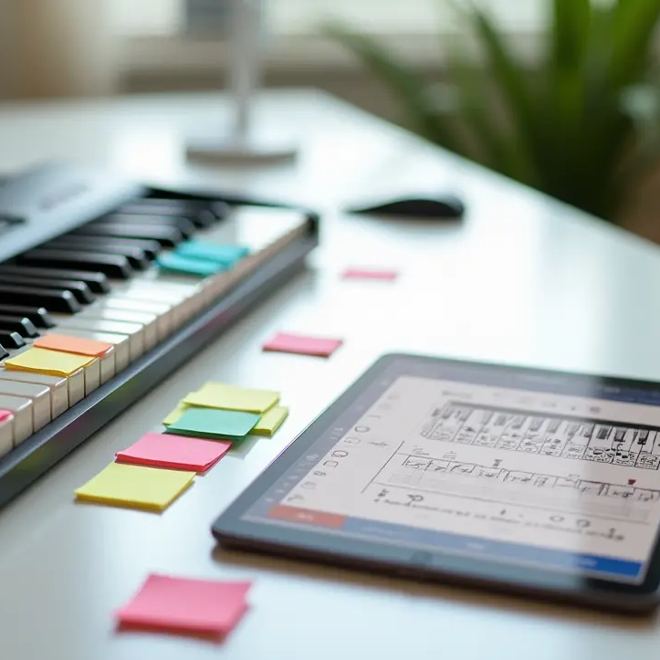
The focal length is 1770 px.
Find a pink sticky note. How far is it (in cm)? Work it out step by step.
Location: (186, 606)
Opposite edges: (116, 612), (246, 602)
Size in the image = √((246 - 116)² + (612 - 602)²) = 130 px
Real size ≈ 5.6 cm
Depth = focal length × real size / size in the image = 1770 × 5.6 / 130 = 76.2 cm
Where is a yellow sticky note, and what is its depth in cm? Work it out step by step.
Location: (135, 486)
Opposite edges: (74, 493), (193, 481)
Size in the image = √((193 - 74)² + (493 - 481)²) = 120 px
Real size ≈ 5.8 cm
Depth = focal length × real size / size in the image = 1770 × 5.8 / 120 = 85.5 cm
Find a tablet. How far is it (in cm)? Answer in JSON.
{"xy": [493, 478], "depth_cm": 85.6}
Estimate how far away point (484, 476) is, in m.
0.858
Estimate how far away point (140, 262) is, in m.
1.136
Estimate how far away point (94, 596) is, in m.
0.764
